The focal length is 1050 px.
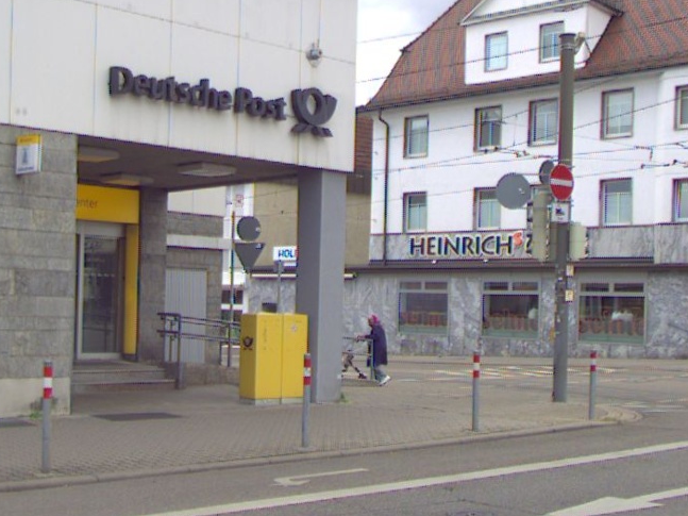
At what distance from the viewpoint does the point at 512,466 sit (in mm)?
10341

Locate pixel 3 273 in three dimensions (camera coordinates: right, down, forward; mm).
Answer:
(-4082, 182, 12162)

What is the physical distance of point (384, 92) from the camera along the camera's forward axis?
146 ft

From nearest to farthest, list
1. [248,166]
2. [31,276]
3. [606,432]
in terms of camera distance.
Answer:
[31,276] → [606,432] → [248,166]

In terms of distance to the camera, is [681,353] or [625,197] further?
[625,197]

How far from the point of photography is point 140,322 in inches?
759

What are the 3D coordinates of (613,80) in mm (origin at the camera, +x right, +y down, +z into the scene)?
(9208, -5909, 38147)

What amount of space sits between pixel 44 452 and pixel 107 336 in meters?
10.6

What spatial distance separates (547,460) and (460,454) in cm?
86

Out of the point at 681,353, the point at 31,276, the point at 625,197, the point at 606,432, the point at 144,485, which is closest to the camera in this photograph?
the point at 144,485

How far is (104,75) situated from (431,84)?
30.7 m

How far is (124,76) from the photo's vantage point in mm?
13243

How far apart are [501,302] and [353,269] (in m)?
7.00

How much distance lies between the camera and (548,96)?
39.8m

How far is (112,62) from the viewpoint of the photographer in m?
13.3

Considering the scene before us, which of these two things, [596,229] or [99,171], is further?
[596,229]

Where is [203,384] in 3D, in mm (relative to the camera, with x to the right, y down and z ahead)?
(-2359, 2017, 17187)

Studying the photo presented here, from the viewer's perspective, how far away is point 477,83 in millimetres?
40972

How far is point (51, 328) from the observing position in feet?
41.3

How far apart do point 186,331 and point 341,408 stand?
6.13 metres

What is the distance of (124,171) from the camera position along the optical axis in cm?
1743

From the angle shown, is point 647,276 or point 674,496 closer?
point 674,496

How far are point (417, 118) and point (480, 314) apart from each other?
8.33 metres
